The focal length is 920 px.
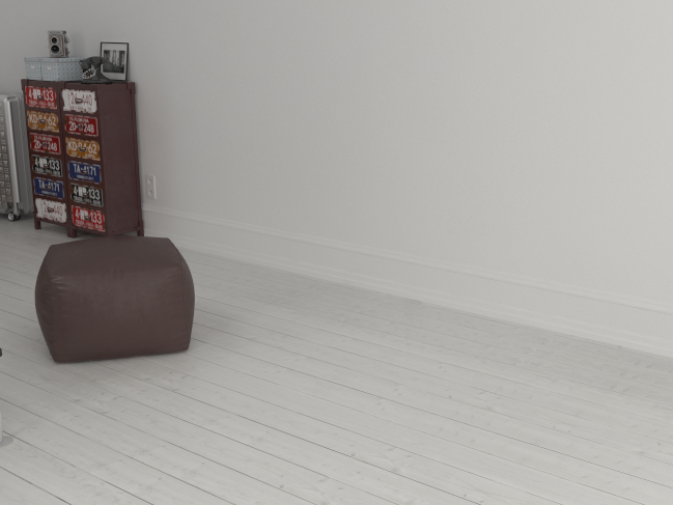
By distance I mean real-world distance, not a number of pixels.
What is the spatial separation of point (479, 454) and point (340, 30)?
2.34 metres

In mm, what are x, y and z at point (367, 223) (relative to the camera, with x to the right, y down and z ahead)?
(152, -141, 4518)

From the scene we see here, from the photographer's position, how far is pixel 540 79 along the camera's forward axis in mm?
3806

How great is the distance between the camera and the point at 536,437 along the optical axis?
295 cm

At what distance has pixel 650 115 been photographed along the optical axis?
355cm

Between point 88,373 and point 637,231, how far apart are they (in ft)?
7.26

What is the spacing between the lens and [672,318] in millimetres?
3633

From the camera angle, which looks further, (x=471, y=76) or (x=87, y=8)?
(x=87, y=8)

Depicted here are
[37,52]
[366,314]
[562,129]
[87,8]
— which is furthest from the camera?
[37,52]

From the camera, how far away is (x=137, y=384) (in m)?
3.37

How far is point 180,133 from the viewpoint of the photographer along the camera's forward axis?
524 centimetres

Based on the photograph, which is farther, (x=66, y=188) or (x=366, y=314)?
(x=66, y=188)

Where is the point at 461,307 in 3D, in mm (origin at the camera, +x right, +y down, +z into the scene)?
(578, 254, 4234)

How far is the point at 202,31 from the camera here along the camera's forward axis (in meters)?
4.98

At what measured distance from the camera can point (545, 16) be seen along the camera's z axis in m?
3.74

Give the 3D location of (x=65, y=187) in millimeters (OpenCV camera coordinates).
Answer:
(-1636, -393, 5567)

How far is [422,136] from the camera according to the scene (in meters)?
4.22

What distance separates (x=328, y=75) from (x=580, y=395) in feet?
6.72

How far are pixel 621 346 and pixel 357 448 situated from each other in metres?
1.45

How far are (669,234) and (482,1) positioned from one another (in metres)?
1.24

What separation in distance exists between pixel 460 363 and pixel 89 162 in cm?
279

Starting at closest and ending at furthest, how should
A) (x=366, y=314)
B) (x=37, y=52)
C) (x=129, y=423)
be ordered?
(x=129, y=423), (x=366, y=314), (x=37, y=52)

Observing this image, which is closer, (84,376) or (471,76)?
(84,376)
